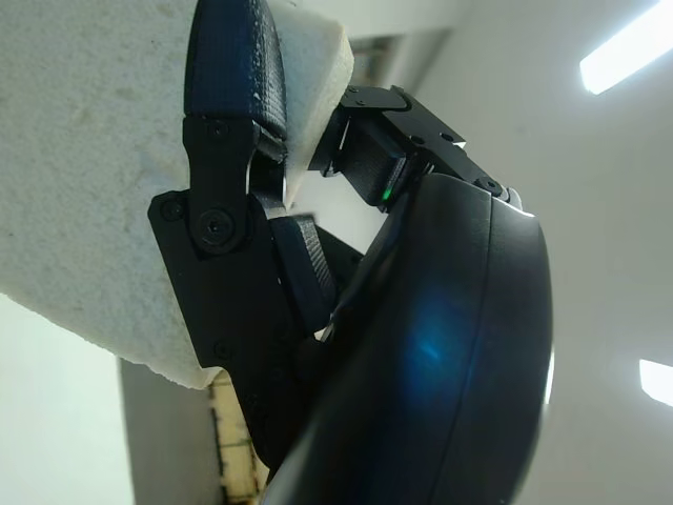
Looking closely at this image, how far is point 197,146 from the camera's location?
7.2 centimetres

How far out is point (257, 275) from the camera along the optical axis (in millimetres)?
73

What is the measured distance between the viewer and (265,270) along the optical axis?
7.3cm

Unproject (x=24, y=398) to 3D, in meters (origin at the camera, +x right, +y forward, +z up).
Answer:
(-0.365, 0.371, -0.180)

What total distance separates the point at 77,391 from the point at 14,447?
4.66 inches

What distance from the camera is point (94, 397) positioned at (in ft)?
1.617

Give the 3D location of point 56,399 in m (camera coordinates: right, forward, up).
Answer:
(-0.366, 0.419, -0.203)

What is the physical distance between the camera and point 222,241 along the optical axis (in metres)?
0.072

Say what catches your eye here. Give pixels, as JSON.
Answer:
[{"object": "bread", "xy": [84, 158]}]

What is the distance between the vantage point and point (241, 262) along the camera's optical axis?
0.073 m

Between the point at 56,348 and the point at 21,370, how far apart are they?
2.36 inches

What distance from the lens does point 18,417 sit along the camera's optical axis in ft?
1.170

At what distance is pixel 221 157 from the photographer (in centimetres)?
7.2
